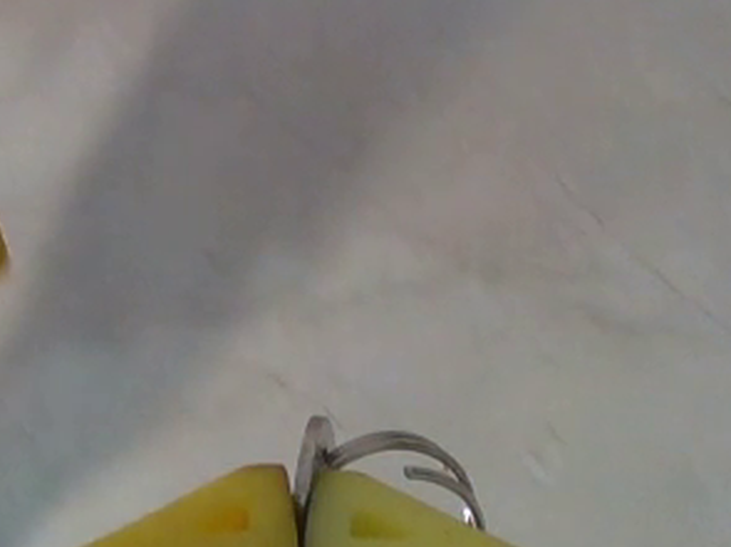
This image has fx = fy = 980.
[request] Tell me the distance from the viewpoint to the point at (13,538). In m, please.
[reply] Around 0.37 meters
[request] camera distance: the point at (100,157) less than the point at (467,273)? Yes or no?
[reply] No
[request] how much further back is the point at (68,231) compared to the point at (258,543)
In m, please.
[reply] Around 0.31 meters
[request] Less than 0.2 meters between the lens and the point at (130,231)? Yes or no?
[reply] No
